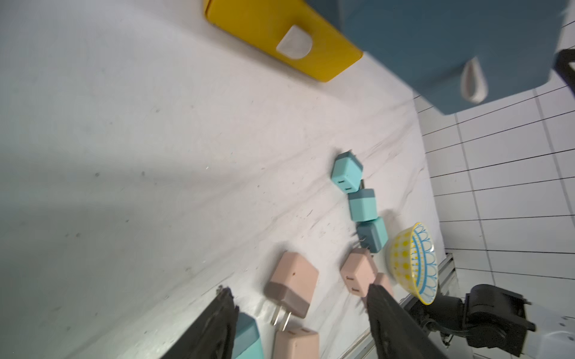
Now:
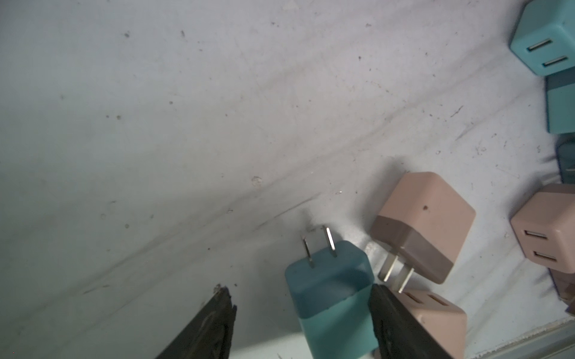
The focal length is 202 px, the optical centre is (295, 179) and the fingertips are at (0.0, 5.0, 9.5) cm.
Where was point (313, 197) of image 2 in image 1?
[229, 276]
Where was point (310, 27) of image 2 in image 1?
[230, 170]
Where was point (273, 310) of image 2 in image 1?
out of view
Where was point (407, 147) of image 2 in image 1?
[285, 236]
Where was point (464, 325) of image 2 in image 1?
[317, 341]
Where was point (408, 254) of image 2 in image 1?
[286, 303]
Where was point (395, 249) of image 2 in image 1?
[279, 302]
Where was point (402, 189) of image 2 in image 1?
[283, 262]
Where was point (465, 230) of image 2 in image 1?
[314, 283]
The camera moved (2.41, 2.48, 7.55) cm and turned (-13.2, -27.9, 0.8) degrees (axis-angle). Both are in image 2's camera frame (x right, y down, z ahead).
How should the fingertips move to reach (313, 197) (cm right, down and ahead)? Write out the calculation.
In image 1: (229, 276)
Lens distortion: small, but non-square pixels can throw off triangulation
Estimated depth ≈ 11.3 cm
Right of the camera = (x - centre x) × depth / focal length = (313 - 295) × 11.3 / 202 = 1.0 cm
Down from the camera = (y - centre y) × depth / focal length = (197 - 179) × 11.3 / 202 = 1.0 cm
From the fingertips = (right, down, depth) - fingertips = (1.0, 1.0, 11.3) - (0.0, 5.0, 9.5) = (1.0, -4.0, 1.8) cm
Between the fingers? no
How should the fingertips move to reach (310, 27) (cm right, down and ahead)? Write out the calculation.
In image 1: (230, 170)
Lens distortion: small, but non-square pixels can throw off triangulation
Estimated depth ≈ 10.8 cm
Right of the camera ≈ 0.8 cm
Down from the camera ≈ -7.6 cm
From the fingertips = (right, down, depth) - fingertips = (0.8, -7.6, 10.8) - (0.0, 5.0, 9.5) = (0.8, -12.6, 1.3) cm
Between the fingers? no
